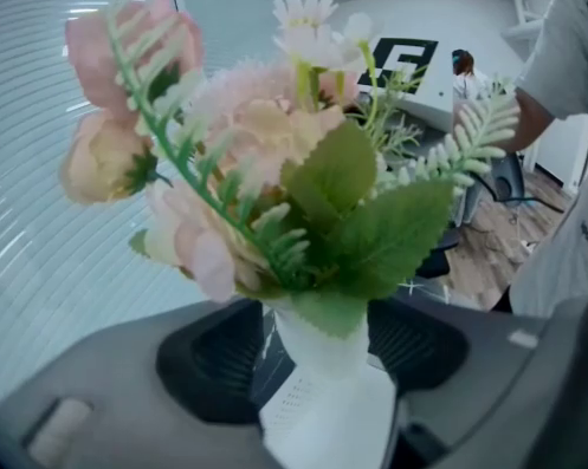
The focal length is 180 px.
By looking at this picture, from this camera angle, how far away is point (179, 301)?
443 millimetres

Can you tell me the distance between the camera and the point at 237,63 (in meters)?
0.52

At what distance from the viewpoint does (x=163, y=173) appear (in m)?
0.39

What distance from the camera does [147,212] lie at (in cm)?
36.6

